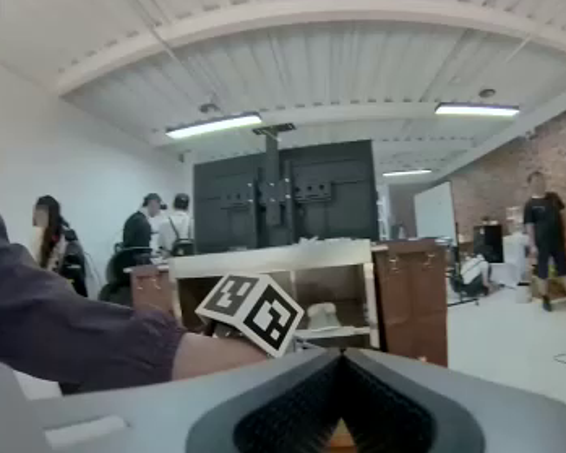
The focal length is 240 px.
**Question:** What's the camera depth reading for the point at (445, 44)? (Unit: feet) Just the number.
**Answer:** 5.9

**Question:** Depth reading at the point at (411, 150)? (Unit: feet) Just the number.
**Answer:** 13.2

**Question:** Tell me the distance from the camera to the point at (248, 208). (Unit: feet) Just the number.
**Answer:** 5.0

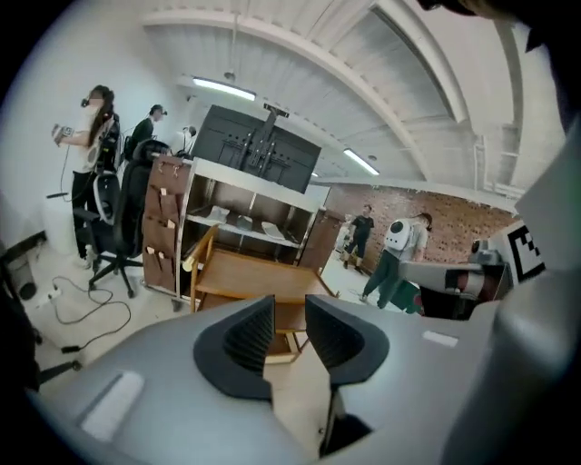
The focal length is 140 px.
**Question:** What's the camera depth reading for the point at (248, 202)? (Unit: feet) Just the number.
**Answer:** 3.7

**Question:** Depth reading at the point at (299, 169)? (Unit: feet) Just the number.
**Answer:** 4.3

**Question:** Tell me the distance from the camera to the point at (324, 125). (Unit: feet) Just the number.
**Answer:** 8.8

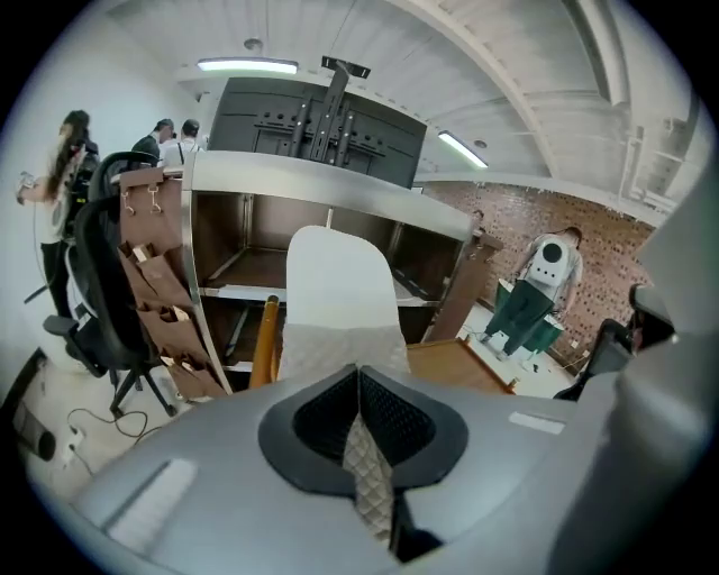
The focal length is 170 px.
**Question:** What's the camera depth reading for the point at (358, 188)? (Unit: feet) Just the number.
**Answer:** 1.1

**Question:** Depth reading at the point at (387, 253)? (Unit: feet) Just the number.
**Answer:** 3.0

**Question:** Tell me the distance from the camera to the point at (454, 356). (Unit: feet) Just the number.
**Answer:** 1.7

